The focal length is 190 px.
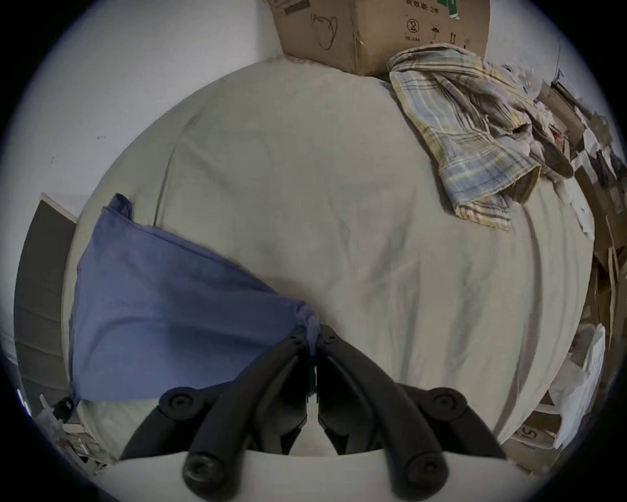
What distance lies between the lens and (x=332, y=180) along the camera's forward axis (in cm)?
16.6

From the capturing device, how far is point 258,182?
7.09 inches

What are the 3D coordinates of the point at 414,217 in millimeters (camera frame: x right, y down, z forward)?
(86, -29, 141)

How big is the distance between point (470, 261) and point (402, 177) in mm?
99

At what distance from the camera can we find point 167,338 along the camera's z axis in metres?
0.139

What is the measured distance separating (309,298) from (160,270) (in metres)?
0.172

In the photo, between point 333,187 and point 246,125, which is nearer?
point 333,187

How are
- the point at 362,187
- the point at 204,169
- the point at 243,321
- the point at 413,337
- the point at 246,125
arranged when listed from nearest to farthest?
the point at 413,337, the point at 243,321, the point at 362,187, the point at 204,169, the point at 246,125

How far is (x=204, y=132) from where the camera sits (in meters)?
0.257

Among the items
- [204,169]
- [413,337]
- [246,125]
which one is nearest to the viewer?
[413,337]

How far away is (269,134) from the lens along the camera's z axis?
8.32 inches

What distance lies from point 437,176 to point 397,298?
0.131 metres

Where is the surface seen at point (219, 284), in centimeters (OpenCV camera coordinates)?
(-8.2, 2.9, 14.8)

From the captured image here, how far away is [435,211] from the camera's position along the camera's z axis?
14.0 cm

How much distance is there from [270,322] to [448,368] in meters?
0.140

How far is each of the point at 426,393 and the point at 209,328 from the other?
0.163 m

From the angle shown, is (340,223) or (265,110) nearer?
(340,223)

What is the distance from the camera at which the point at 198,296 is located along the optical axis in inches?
5.81

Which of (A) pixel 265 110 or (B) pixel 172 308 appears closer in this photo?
(B) pixel 172 308

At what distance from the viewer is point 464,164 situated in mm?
131

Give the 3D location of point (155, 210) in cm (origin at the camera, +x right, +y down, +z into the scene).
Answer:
(-22.9, -5.9, 20.2)

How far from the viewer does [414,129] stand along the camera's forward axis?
0.587ft

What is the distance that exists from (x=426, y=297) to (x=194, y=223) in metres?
0.231
